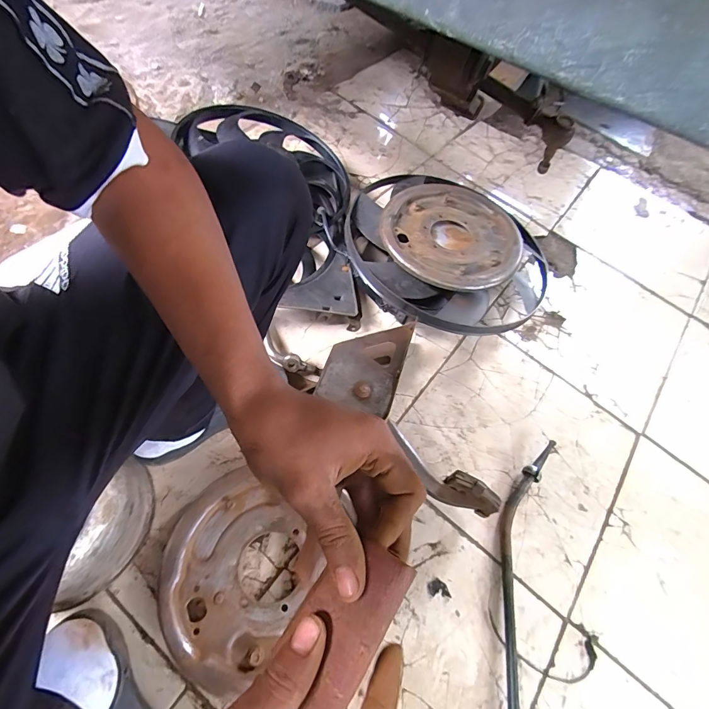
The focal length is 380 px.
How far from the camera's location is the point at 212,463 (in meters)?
0.64

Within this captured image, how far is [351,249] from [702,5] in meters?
0.56

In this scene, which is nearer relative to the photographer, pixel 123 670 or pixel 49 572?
pixel 49 572

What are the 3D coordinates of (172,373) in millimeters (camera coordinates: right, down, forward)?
(-181, 19, 376)

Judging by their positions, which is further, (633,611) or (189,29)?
(189,29)

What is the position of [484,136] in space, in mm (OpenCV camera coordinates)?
(375, -627, 1089)

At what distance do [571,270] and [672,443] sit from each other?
42.4 cm

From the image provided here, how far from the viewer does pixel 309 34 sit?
3.682 feet

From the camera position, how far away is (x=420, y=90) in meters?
1.13

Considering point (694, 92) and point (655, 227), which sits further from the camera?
point (655, 227)

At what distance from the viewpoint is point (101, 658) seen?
1.479ft

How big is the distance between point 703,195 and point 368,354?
40.56 inches

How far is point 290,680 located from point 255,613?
426mm

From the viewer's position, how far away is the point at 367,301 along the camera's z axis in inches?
31.84

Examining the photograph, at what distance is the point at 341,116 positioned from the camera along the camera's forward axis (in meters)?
1.06

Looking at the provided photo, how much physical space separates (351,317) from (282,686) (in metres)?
0.63

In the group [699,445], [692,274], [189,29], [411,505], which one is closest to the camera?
[411,505]

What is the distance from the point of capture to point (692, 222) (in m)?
0.96

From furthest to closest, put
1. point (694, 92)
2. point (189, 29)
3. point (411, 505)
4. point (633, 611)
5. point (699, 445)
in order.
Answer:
point (189, 29) > point (699, 445) > point (633, 611) > point (694, 92) > point (411, 505)

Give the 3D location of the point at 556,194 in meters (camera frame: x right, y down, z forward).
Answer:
(0.534, -0.424, 1.000)

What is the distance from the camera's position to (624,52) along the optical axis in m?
0.33

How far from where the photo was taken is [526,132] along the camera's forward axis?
1.08 metres

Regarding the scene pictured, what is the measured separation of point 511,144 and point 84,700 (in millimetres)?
1413
